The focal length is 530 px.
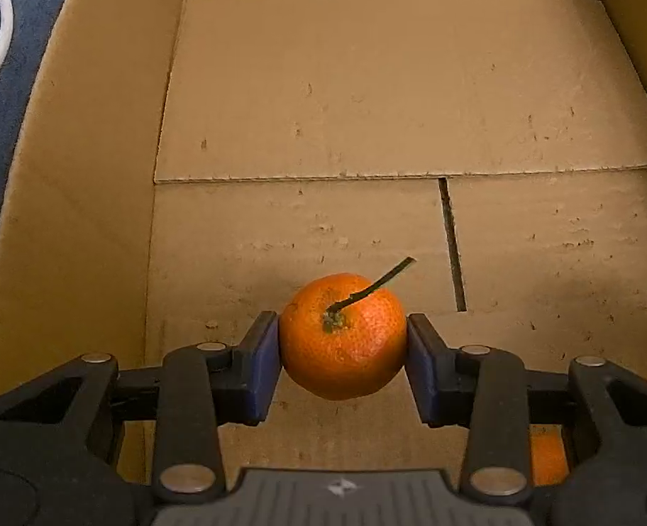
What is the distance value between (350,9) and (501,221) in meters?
0.146

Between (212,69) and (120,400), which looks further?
(212,69)

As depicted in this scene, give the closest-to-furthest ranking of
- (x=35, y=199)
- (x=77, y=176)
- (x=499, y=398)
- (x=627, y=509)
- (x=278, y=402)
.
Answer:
(x=627, y=509) → (x=499, y=398) → (x=35, y=199) → (x=77, y=176) → (x=278, y=402)

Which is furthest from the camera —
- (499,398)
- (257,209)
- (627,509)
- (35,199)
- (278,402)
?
(257,209)

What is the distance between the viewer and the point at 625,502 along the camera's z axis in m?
0.055

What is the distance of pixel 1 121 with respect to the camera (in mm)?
155

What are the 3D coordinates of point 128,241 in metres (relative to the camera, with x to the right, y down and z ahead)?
(-0.079, -0.007, 0.204)

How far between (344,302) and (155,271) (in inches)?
4.73

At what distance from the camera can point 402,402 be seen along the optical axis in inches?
8.09

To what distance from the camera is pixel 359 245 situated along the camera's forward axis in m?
0.229

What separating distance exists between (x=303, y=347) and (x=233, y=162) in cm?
13.4

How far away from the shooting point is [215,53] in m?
0.260

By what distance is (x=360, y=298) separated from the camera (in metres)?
0.134

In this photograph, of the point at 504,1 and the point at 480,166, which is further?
the point at 504,1

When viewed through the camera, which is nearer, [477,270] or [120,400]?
[120,400]

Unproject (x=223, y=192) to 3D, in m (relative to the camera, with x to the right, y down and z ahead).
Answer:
(-0.046, -0.031, 0.236)

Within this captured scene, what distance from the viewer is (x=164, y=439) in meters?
0.072

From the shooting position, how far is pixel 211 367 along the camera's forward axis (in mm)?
101

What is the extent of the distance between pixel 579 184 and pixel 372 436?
0.154 meters

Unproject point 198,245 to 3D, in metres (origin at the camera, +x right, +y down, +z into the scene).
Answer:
(-0.055, -0.007, 0.228)

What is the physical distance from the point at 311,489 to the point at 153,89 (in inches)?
8.47

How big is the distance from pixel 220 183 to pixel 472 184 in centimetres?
11.7

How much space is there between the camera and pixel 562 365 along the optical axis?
20.8 cm
